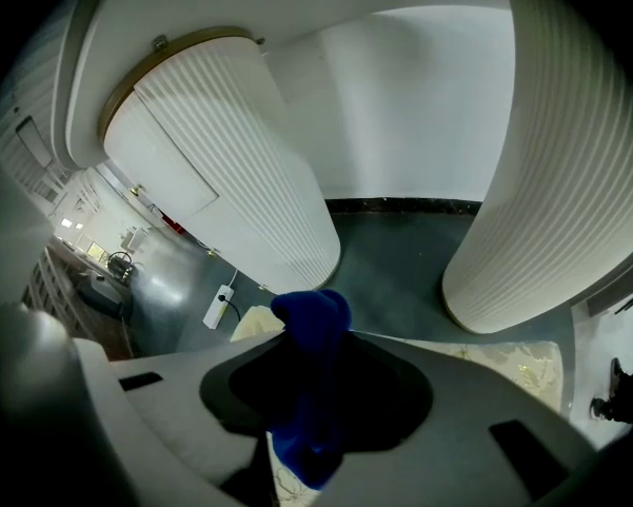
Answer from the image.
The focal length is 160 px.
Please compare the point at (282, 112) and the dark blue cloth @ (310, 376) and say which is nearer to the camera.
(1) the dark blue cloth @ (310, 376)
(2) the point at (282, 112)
1

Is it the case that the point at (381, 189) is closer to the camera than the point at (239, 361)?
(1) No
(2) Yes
1

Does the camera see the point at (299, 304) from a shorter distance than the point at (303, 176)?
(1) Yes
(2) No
1

